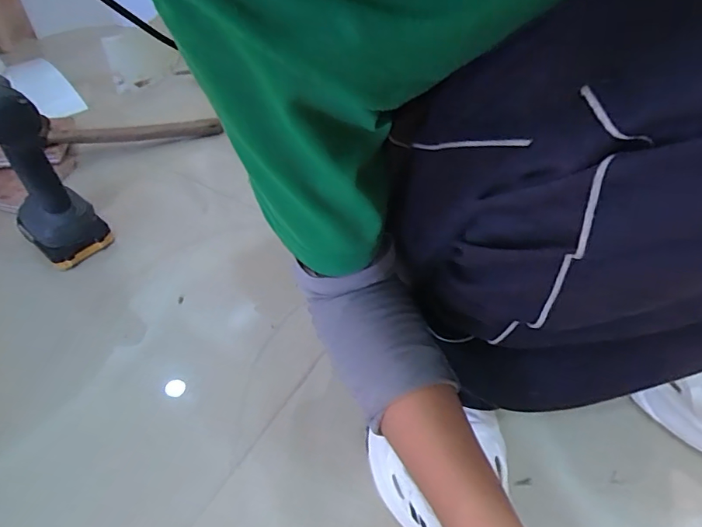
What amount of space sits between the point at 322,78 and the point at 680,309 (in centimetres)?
17.3

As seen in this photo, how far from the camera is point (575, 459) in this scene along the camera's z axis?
0.452 meters

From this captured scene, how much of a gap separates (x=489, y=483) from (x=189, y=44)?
0.264 meters

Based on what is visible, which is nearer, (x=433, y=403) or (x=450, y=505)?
(x=450, y=505)

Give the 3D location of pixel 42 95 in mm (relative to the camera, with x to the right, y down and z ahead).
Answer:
(-499, -271, 743)

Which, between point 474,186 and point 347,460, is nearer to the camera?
point 474,186

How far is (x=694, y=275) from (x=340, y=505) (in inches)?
13.81

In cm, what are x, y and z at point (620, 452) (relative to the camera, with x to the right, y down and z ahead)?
(25.0, 17.7, 45.7)

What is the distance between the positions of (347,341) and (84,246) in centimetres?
43.5

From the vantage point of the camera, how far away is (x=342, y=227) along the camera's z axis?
289mm

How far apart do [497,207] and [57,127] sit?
0.753 m

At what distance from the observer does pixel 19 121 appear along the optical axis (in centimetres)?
48.1

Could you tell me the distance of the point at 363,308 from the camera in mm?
323

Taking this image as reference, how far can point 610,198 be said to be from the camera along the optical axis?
0.565 ft

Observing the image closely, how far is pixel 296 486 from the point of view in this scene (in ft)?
1.403

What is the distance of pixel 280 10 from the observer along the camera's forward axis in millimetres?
176

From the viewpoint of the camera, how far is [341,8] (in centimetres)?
17.8

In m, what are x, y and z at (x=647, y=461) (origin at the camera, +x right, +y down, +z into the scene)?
(0.272, 0.182, 0.453)

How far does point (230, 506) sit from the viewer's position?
407 mm

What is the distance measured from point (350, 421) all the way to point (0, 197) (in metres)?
0.607

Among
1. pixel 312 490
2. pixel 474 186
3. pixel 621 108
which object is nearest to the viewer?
pixel 621 108

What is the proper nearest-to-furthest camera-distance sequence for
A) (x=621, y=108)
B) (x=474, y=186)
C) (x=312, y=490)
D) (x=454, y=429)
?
1. (x=621, y=108)
2. (x=474, y=186)
3. (x=454, y=429)
4. (x=312, y=490)

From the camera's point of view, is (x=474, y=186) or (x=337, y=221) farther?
(x=337, y=221)
